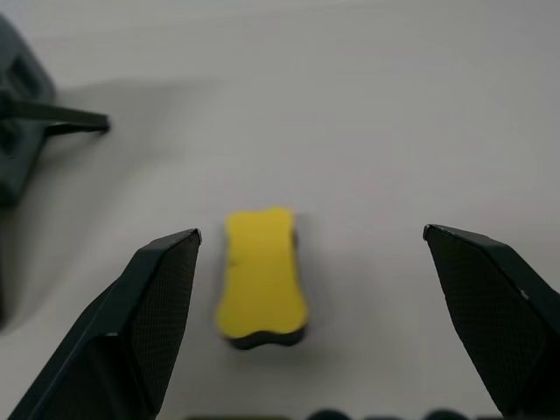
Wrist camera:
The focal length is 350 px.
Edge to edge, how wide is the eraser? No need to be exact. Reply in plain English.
It measures about 3 cm.
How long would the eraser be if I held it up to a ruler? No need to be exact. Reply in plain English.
6 cm.
